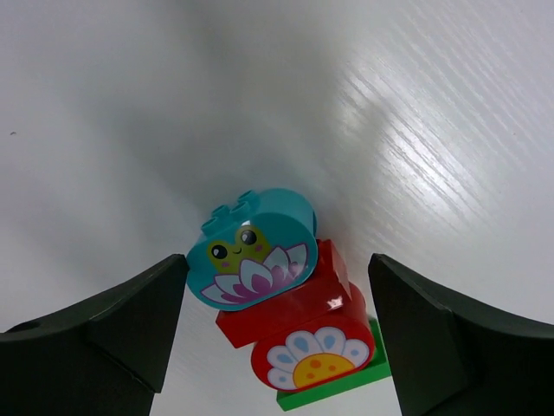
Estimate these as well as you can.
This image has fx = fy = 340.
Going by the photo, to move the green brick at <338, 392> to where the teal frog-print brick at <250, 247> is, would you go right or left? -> left
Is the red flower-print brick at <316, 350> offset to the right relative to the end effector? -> yes
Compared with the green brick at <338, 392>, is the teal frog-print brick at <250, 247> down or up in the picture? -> up
